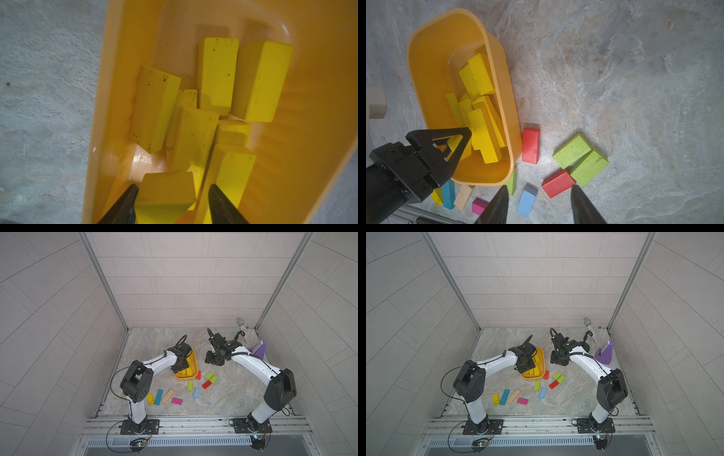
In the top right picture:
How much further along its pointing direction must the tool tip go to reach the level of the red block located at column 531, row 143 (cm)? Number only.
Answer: 12.2
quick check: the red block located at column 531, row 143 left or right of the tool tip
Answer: left
